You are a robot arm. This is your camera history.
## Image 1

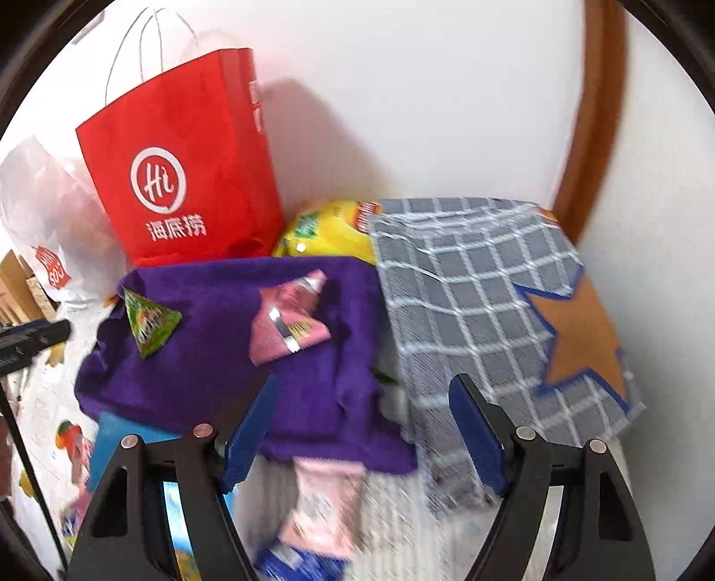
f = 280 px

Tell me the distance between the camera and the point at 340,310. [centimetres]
27.3 cm.
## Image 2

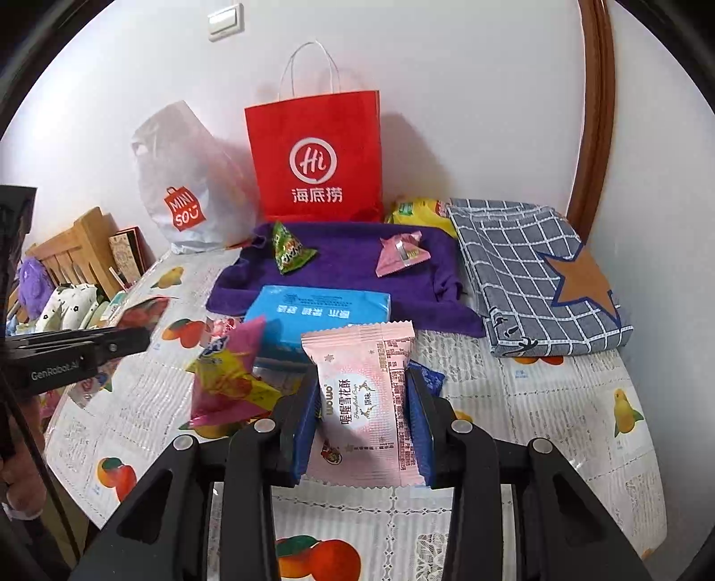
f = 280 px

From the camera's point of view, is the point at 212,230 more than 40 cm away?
Yes.
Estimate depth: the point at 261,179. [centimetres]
45.0 cm.
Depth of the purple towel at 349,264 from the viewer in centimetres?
44.0 cm.
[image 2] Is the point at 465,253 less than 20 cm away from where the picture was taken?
No.
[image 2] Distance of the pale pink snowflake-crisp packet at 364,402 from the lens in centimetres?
10.1 cm.
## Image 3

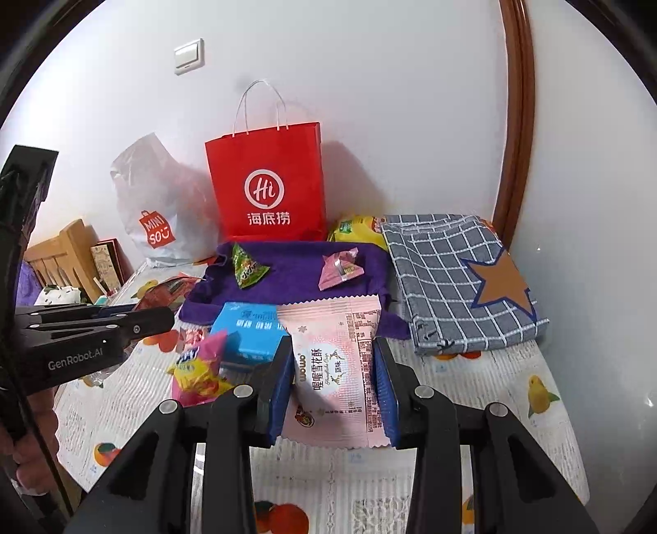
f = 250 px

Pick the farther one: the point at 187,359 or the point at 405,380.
The point at 187,359.
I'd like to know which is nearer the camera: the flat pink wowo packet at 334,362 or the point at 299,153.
The flat pink wowo packet at 334,362.
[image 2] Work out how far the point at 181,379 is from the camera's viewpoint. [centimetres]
28.4 cm.
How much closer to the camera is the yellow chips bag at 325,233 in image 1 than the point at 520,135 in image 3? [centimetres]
9.2 cm.
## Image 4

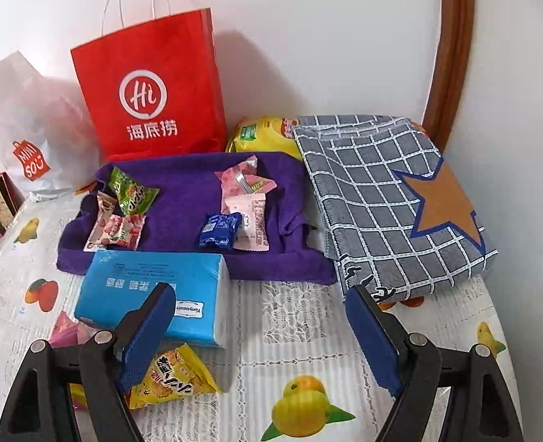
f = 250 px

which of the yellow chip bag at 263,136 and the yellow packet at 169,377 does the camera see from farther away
The yellow chip bag.
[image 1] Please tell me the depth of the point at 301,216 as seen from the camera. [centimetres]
33.2 cm.
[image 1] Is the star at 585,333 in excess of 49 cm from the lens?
No.
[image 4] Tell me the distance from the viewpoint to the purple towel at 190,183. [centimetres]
39.3 cm.
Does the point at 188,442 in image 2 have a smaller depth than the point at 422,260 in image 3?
Yes.
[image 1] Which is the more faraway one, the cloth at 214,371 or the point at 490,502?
The cloth at 214,371.
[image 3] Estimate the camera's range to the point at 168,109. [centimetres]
43.9 cm.
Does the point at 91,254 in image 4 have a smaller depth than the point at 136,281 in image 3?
Yes.
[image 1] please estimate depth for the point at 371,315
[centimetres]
25.2 cm.
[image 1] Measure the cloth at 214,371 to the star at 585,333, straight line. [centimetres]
39.0 cm.
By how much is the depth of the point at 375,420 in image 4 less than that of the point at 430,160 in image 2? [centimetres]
33.3 cm.
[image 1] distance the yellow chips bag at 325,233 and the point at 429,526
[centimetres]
31.7 cm.
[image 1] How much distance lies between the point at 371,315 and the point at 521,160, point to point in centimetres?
34.6 cm.
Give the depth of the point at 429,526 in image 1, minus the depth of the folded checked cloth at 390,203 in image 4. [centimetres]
-18.0 cm.
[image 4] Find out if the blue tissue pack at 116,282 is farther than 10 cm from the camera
Yes.
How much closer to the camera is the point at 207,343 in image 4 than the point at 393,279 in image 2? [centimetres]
20.9 cm.
